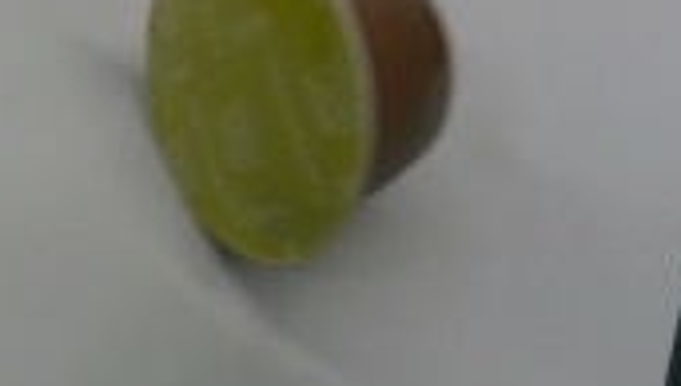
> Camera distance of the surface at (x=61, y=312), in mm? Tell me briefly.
About 140 millimetres from the camera.
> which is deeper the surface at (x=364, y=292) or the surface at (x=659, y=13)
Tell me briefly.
I think the surface at (x=659, y=13).
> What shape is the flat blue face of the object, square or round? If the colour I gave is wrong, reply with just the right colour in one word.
Green
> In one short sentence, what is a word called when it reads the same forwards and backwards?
It is called a palindrome.
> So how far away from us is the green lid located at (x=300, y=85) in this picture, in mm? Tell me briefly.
Looks like 130 millimetres.
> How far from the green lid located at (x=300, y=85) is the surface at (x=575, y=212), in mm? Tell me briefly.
It comes to 69 millimetres.
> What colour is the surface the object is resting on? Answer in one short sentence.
The surface is a pale grey or off-white.
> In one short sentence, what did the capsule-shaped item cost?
I can't tell its price from the photo.
